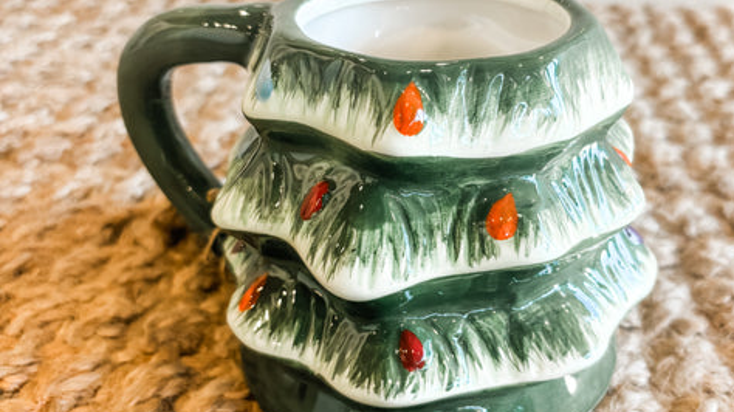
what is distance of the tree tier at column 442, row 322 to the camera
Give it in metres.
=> 0.337 meters
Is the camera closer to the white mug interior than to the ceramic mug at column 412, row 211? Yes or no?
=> no
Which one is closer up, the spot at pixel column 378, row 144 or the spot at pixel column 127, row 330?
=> the spot at pixel column 378, row 144
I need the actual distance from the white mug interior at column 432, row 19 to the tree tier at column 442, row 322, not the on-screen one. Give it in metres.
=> 0.095 meters
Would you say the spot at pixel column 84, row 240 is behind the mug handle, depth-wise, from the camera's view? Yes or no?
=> yes
